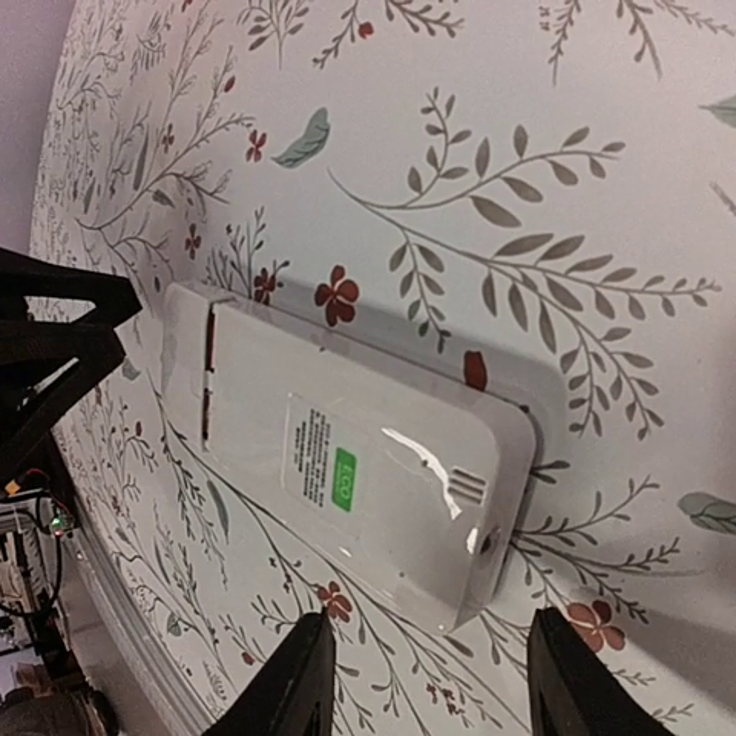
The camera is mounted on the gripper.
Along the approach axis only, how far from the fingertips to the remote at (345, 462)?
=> approximately 35 millimetres
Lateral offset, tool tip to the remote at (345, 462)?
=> left by 19 millimetres
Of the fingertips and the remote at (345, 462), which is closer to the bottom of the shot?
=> the fingertips
